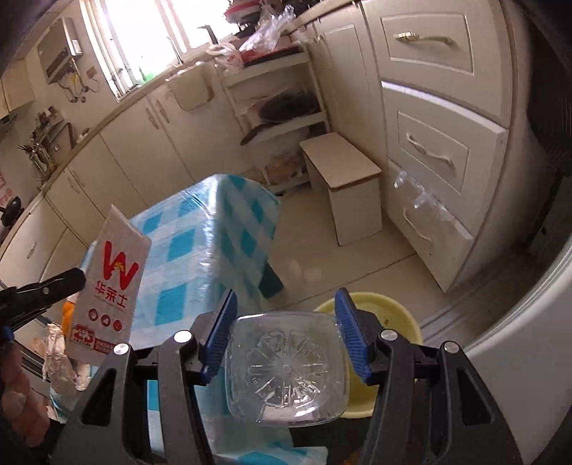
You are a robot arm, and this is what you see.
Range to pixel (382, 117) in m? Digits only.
0.464
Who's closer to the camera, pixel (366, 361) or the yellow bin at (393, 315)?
pixel (366, 361)
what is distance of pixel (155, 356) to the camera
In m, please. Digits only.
0.067
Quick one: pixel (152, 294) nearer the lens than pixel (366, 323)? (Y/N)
N
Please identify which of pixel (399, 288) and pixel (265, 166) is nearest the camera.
pixel (399, 288)
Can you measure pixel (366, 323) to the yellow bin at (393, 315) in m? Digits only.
0.322
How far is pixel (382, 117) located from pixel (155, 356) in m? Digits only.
0.615
